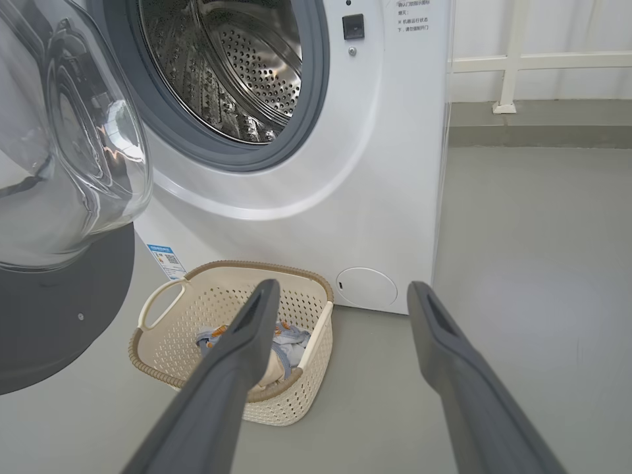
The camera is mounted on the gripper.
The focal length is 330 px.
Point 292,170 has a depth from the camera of 45.9 centimeters.
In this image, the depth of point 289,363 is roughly 47.1 centimeters.
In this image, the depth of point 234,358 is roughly 7.3 centimeters.
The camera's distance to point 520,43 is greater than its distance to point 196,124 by 37.4 centimeters.
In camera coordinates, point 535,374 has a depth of 45.1 centimeters.
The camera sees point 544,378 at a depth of 44.5 centimeters.
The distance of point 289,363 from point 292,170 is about 27.6 centimeters.
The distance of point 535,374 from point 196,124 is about 62.3 centimeters.
